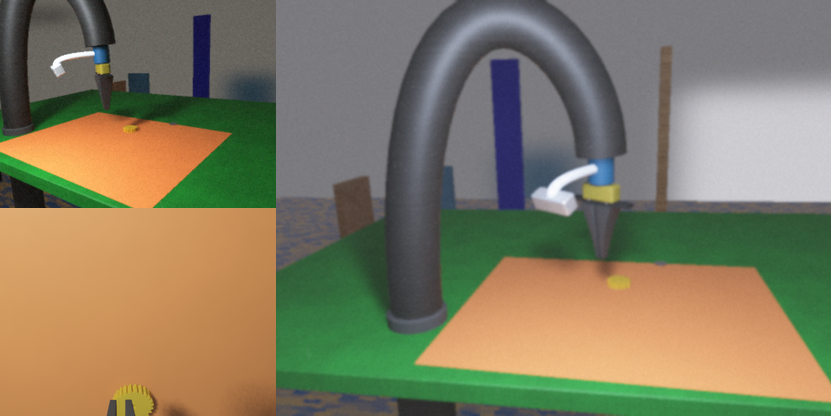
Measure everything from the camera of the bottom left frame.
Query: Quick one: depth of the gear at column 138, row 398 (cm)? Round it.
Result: 22 centimetres from the camera.
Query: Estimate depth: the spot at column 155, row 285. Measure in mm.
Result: 187 millimetres from the camera.
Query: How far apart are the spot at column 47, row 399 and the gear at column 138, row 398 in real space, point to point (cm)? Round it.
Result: I get 9 centimetres.
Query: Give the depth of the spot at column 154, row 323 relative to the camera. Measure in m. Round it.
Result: Its depth is about 0.20 metres.
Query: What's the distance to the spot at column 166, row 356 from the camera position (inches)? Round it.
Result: 9 inches from the camera.
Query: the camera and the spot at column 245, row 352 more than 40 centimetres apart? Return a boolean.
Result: false
